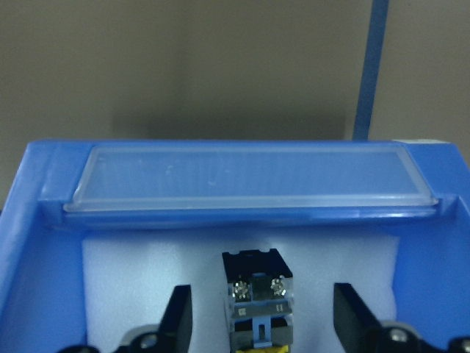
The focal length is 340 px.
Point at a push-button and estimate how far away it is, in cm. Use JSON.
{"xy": [257, 294], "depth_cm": 15.5}
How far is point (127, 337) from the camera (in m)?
0.109
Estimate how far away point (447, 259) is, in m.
0.154
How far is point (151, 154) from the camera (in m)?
0.149
